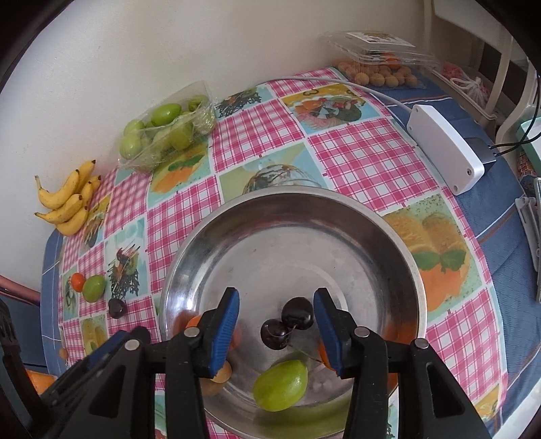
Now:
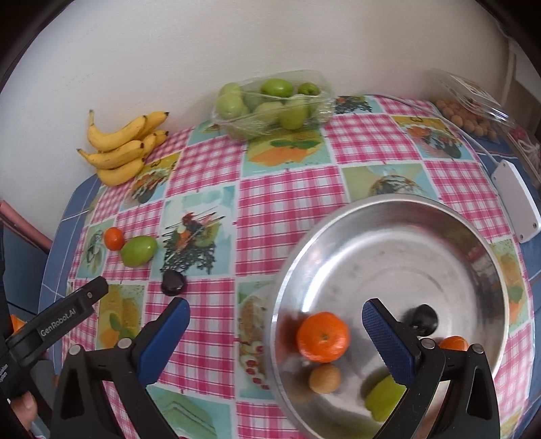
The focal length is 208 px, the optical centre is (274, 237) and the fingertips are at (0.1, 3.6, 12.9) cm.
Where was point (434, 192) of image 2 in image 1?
[318, 169]
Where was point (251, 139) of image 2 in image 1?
[155, 168]
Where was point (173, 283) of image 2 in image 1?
[115, 309]
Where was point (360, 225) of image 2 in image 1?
[224, 231]
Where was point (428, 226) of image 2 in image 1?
[299, 213]
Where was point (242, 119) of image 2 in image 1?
[142, 154]
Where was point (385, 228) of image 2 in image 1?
[254, 226]
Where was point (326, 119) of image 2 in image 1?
[209, 128]
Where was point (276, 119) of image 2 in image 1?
[168, 144]
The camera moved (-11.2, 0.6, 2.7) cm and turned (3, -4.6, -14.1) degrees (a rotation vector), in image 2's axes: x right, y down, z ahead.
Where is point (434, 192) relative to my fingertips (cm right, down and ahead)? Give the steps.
Match in image 1: (318, 169)
Lens distortion: too large to triangulate
Estimated depth ≈ 19.2 cm
Right of the camera ≈ 19.4 cm
Down from the camera ≈ -5.5 cm
From the fingertips = (right, down, depth) − fingertips = (19.4, -5.5, 19.2) − (0.1, 3.6, 12.9) = (19.3, -9.1, 6.3) cm
Would closing now pinch that exact spot? no
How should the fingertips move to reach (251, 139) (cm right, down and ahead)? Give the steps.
Match in image 1: (155, 168)
Lens distortion: too large to triangulate
Estimated depth ≈ 30.2 cm
Right of the camera ≈ -3.6 cm
Down from the camera ≈ -15.6 cm
From the fingertips = (right, down, depth) − fingertips = (-3.6, -15.6, 30.2) − (0.1, 3.6, 12.9) = (-3.7, -19.2, 17.3) cm
Would closing now pinch that exact spot? no
